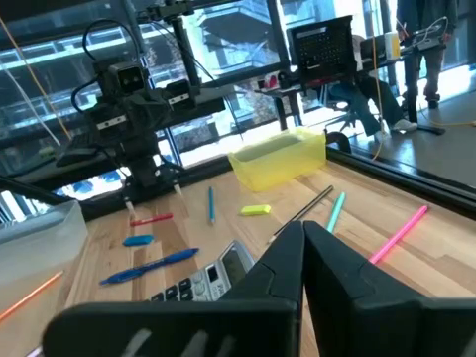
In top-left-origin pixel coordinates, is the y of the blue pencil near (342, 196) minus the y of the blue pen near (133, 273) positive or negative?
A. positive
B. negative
B.

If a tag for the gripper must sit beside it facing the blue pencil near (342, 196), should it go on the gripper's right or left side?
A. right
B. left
A.

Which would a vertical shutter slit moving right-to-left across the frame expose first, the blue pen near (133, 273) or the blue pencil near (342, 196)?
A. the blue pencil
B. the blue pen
A.

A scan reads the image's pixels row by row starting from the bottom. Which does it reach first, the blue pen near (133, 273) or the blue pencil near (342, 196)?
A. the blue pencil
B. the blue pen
B.

